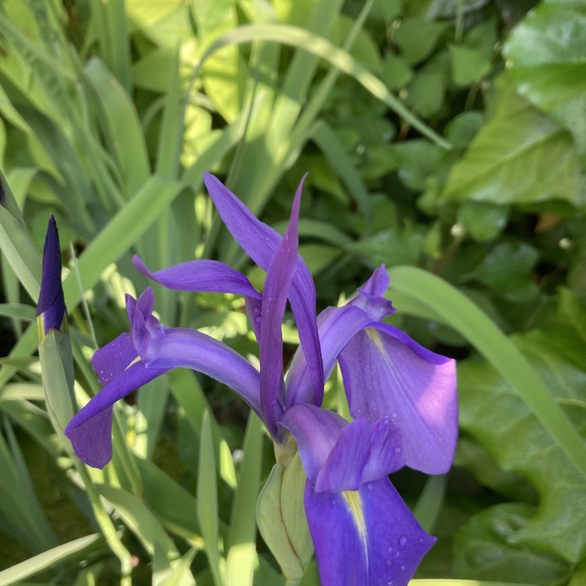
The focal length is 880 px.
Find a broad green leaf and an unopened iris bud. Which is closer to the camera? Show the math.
Broad green leaf: at (515, 157), depth: about 44.9 cm
Unopened iris bud: at (51, 286), depth: about 24.0 cm
Comparison: 24.0 < 44.9
Answer: unopened iris bud
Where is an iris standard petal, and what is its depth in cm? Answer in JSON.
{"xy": [275, 320], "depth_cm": 22.7}
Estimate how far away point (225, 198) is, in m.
0.246
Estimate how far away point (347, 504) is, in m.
0.227
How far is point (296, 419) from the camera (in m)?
0.236
